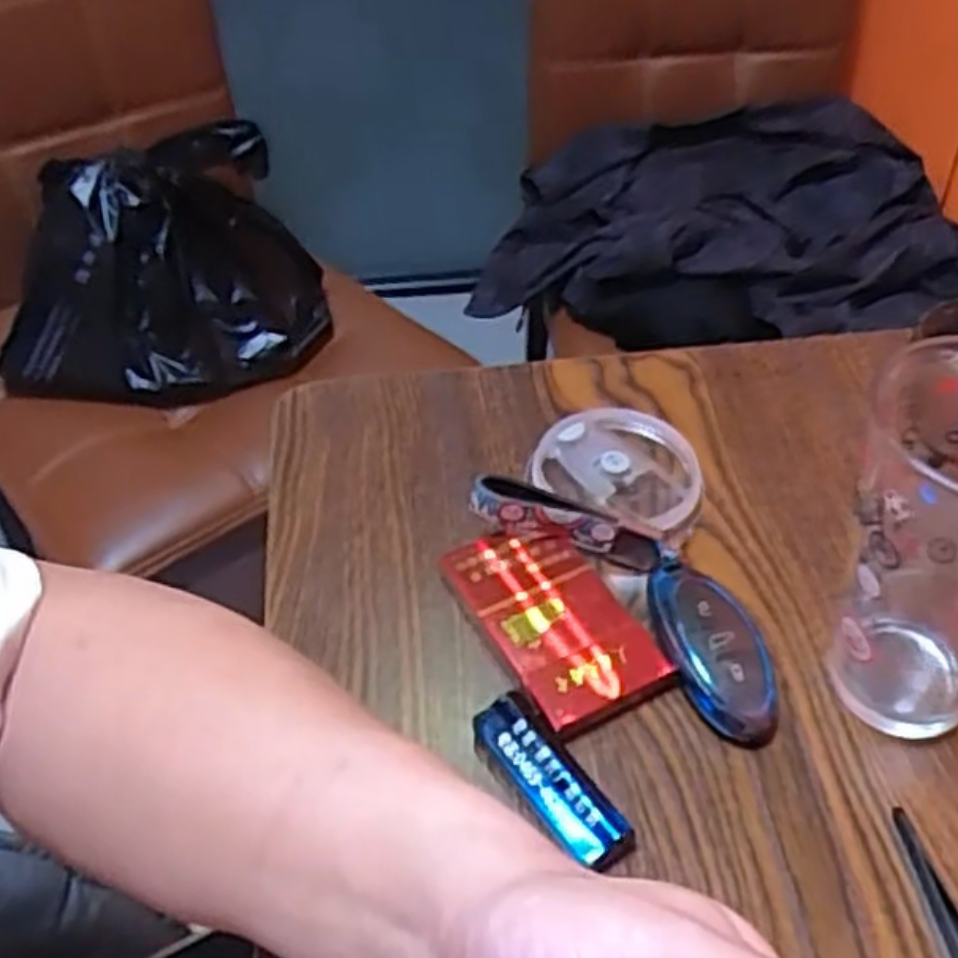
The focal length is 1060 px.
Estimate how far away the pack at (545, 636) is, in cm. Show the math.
Edge pixels: (486, 533), (616, 714)
Actual span: about 9.4 cm
Apparent span = sqrt((616 - 486)^2 + (714 - 533)^2) = 223 px
Distance = focal length * actual span / apparent span = 1060 * 9.4 / 223 = 44.7 cm
